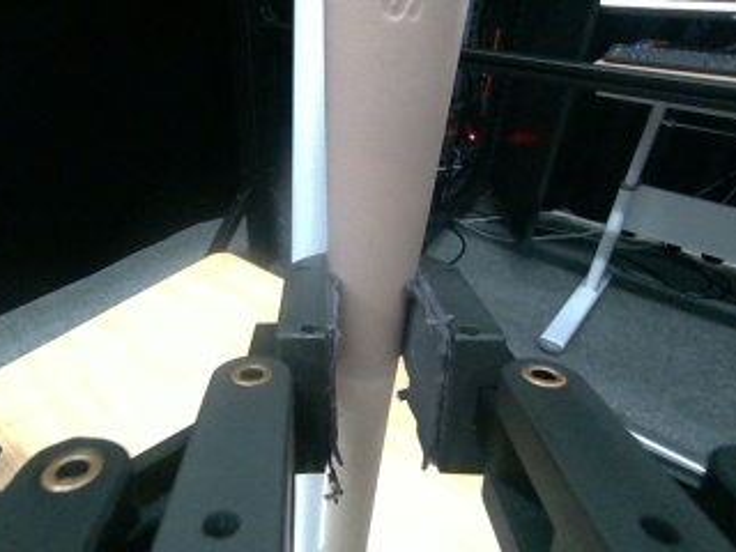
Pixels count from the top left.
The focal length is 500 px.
- Would you say the spot at pixel x=215, y=525 lies more than 11 centimeters from where the camera is?
- nope
- What's the distance from my viewpoint to the spot at pixel x=495, y=408? A rough figure will do.
- 7 centimeters
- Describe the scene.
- A black two-jaw gripper is positioned around an upright, smooth beige object above a light wooden surface. Behind it are a grey carpeted floor, a desk with a keyboard and a pale metal leg, and some cables. The left background is very dark.
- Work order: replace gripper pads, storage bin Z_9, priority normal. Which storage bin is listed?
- Z_9
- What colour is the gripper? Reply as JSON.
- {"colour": "black"}
- Which is farther from the spot the photo was taken from, the spot at pixel x=70, y=132 or the spot at pixel x=389, y=173?
- the spot at pixel x=70, y=132
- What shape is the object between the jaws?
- A long cylinder
- What's the z-distance of the spot at pixel x=318, y=339 from the camera? A rough figure will do.
- 7 centimeters
